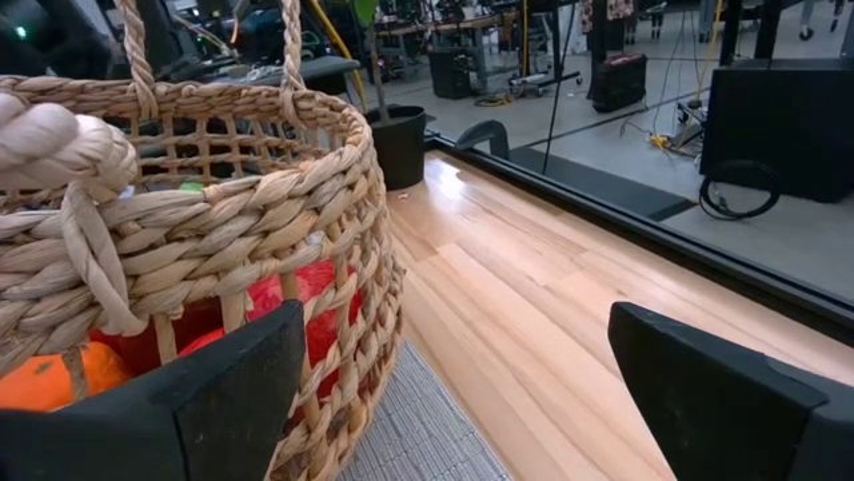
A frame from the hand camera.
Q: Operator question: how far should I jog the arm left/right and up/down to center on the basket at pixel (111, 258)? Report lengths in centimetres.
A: Left 8.9 centimeters / up 1.4 centimeters
